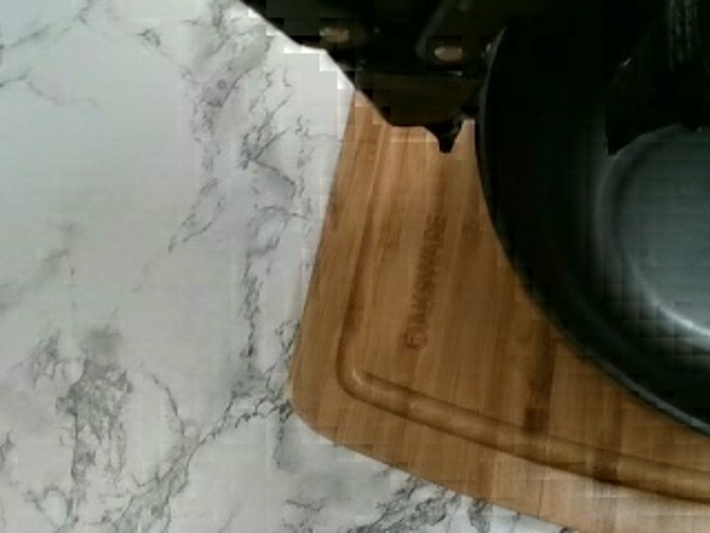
> Tell me how far into the scene the surface at (393, 418) sits, measured from the camera. (Unit: m) Leave out the unit.
0.219
> For this image, determine the depth of the surface at (98, 229). (Unit: m) Leave out the unit.
0.290
> Which one is deeper in the image, the surface at (125, 161) or the surface at (125, 449)?
surface at (125, 161)
> What distance is there between the surface at (125, 449) and the surface at (393, 418) in m? Leave out the unit.
0.103
> Estimate depth: the surface at (504, 141). (Unit: m) Leave out the unit.
0.186
